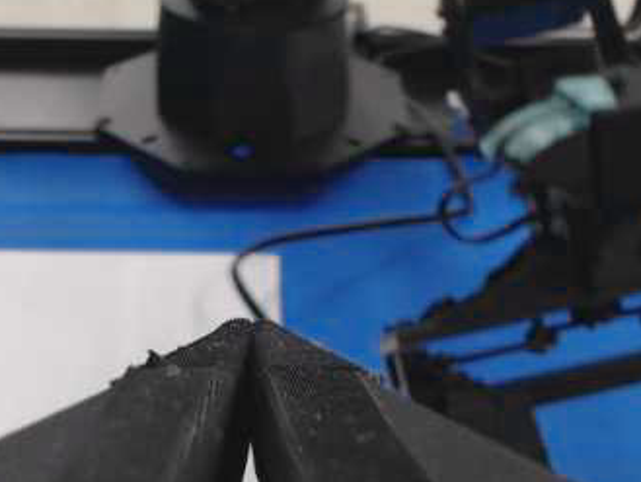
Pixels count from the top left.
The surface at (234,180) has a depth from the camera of 70.5cm.
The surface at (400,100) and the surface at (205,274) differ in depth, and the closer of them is the surface at (205,274).
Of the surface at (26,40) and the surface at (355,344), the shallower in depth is the surface at (355,344).
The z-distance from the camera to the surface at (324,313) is 60.3cm.
